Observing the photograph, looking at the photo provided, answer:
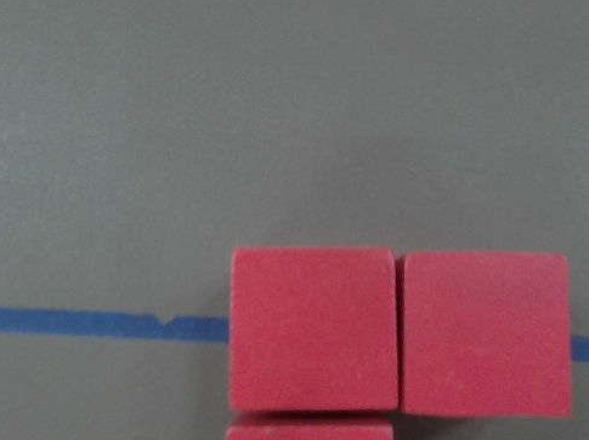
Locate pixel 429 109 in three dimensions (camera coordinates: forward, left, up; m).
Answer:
(0.232, -0.055, 0.045)

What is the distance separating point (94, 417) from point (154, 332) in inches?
1.51

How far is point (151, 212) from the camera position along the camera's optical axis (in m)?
0.227

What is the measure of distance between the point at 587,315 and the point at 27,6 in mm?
260

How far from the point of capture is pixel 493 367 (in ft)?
0.545

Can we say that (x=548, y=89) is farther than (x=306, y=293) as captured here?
Yes

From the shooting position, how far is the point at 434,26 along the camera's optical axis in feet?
0.783

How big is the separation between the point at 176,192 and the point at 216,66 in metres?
0.055

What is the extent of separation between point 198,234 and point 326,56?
9.1 centimetres

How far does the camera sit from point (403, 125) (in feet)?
0.759

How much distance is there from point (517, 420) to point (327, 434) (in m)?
0.089

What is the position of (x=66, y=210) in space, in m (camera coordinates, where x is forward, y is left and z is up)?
(0.227, 0.090, 0.004)

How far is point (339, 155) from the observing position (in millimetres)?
230

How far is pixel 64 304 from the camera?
0.723 feet

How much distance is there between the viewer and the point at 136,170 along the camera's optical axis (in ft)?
0.755

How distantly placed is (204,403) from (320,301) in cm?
7.3

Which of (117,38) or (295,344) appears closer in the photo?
(295,344)

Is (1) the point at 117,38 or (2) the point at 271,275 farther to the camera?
(1) the point at 117,38

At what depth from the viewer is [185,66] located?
23.8cm

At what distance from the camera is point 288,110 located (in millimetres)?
233

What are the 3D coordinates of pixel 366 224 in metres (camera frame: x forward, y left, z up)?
(0.224, -0.029, -0.002)
